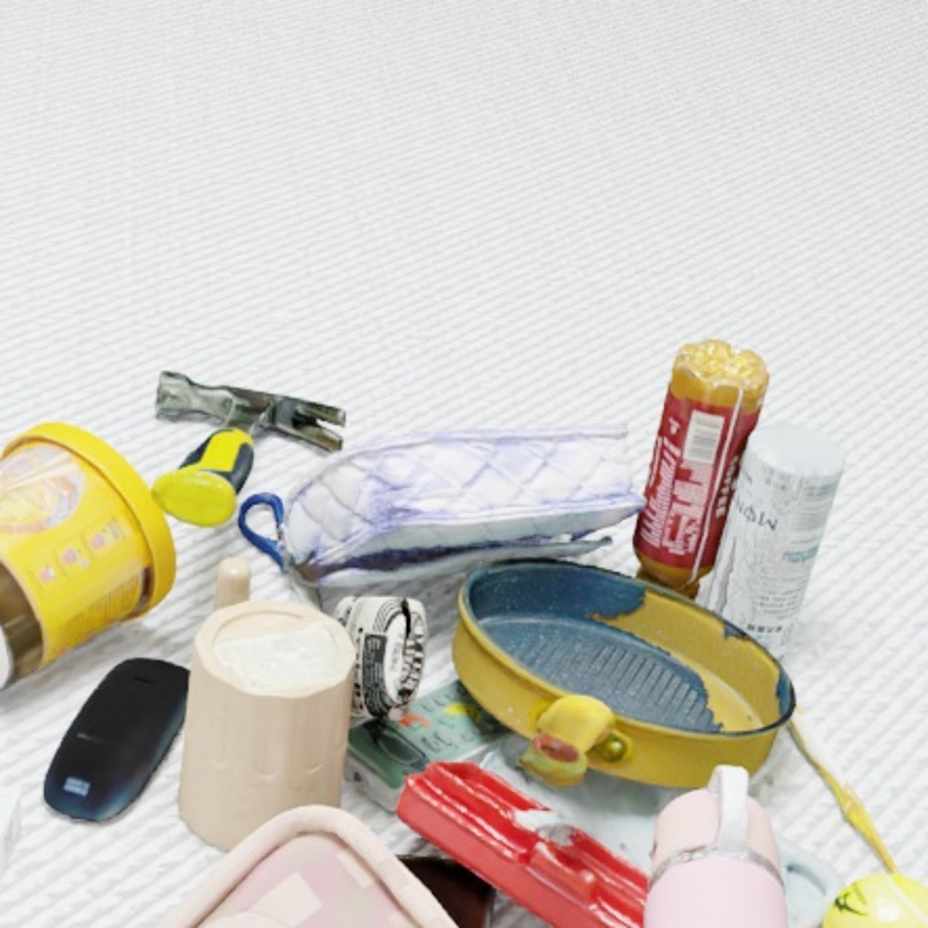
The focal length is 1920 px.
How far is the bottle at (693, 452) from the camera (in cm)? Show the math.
Edge pixels: (729, 343), (660, 585)
Actual span across the view ≈ 15.2 cm
Apparent span = √((729 - 660)² + (585 - 343)²) = 252 px
Distance from the camera = focal length × actual span / apparent span = 1920 × 15.2 / 252 = 115.8 cm
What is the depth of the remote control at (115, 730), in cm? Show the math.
Edge pixels: (166, 660), (68, 818)
Actual span across the view ≈ 9.8 cm
Apparent span = √((166 - 68)² + (818 - 660)²) = 186 px
Distance from the camera = focal length × actual span / apparent span = 1920 × 9.8 / 186 = 101.2 cm
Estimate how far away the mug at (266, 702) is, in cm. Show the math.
Edge pixels: (246, 562), (214, 848)
Actual span across the view ≈ 14.7 cm
Apparent span = √((246 - 214)² + (848 - 562)²) = 288 px
Distance from the camera = focal length × actual span / apparent span = 1920 × 14.7 / 288 = 98.0 cm
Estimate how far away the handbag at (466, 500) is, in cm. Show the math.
Edge pixels: (241, 527), (635, 462)
Actual span across the view ≈ 23.7 cm
Apparent span = √((635 - 241)² + (527 - 462)²) = 399 px
Distance from the camera = focal length × actual span / apparent span = 1920 × 23.7 / 399 = 114.0 cm
